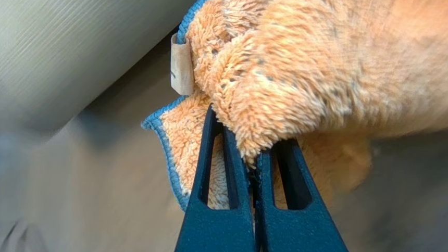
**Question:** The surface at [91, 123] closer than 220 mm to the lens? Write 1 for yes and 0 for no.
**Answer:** 0

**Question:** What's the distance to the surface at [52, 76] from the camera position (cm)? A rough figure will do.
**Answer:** 28

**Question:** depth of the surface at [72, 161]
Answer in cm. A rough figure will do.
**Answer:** 54

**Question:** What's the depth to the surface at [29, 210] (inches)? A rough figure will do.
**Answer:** 31

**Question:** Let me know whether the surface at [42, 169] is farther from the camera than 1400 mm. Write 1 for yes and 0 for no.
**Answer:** 0

